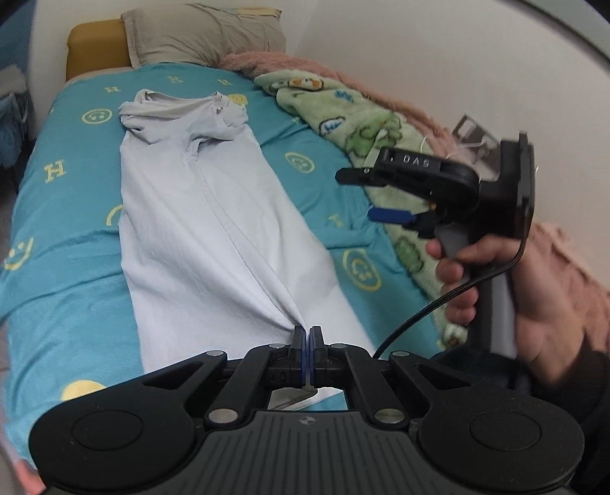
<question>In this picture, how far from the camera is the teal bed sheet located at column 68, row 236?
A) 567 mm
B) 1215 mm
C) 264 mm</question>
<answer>C</answer>
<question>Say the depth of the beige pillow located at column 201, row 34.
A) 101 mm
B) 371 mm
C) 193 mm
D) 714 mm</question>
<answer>D</answer>
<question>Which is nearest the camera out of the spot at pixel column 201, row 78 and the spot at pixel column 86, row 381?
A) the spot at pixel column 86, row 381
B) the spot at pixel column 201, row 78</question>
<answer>A</answer>
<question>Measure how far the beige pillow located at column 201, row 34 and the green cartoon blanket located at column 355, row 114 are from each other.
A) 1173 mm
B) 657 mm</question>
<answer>B</answer>
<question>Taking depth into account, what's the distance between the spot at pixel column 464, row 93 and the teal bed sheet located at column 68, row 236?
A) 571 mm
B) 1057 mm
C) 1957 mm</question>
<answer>B</answer>
